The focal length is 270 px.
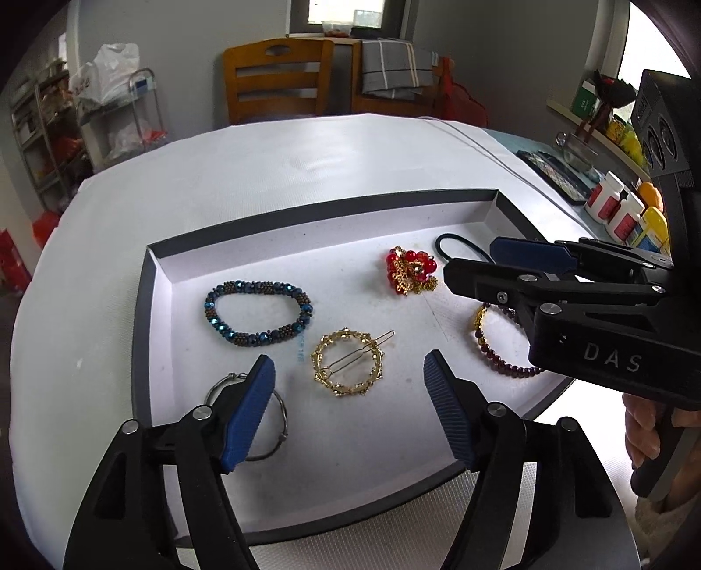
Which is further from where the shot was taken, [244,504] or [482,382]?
[482,382]

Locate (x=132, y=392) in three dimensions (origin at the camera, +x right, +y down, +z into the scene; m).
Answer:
(-0.099, 0.046, 0.085)

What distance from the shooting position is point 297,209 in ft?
0.54

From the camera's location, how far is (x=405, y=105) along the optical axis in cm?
87.8

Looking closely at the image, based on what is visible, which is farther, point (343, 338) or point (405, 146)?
point (405, 146)

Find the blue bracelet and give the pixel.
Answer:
[259, 314]

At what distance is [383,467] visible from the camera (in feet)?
0.38

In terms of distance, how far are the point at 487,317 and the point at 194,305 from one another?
0.20 meters

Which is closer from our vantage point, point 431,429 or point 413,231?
point 431,429

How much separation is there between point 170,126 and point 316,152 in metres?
0.97

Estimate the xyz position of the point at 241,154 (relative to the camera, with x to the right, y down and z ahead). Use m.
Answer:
(-0.137, -0.169, 0.288)

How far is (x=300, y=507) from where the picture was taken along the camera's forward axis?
9.9 centimetres

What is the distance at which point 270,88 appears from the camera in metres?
0.77

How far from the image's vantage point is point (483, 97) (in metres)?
0.85

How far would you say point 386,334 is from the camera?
0.16 metres

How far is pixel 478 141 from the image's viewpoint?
400 millimetres

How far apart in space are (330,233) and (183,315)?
118mm

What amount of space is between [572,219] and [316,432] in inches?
17.02
